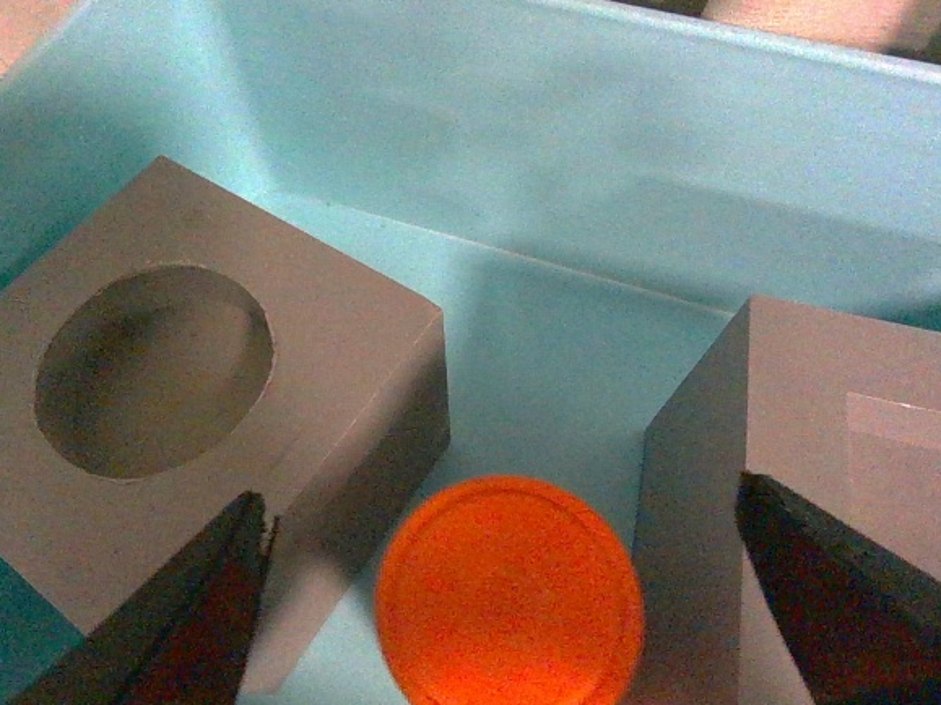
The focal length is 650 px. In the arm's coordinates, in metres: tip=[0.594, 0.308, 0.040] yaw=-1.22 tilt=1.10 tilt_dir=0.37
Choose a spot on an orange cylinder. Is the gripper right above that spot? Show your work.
Orange cylinder: pixel (509, 601)
Spot straight below the gripper: (467, 548)
Error right in the image ≈ 0.008 m
Error up in the image ≈ -0.010 m
Image right, in the arm's axes = (cos(yaw), sin(yaw)) = (cos(-1.22), sin(-1.22)) = (0.344, -0.939)
Image up, in the arm's axes = (-sin(yaw), cos(yaw)) = (0.939, 0.344)
Move = error right · image right + error up · image up = 0.008 · (0.344, -0.939) + (-0.010) · (0.939, 0.344) = (-0.007, -0.011) m
Target = tip + move = (0.594, 0.308) + (-0.007, -0.011) = (0.587, 0.297) m
Length of the move = √((-0.007)² + (-0.011)²) = 0.013 m
Lined up (within 0.02 m)? 0.013 < 0.02, so yes
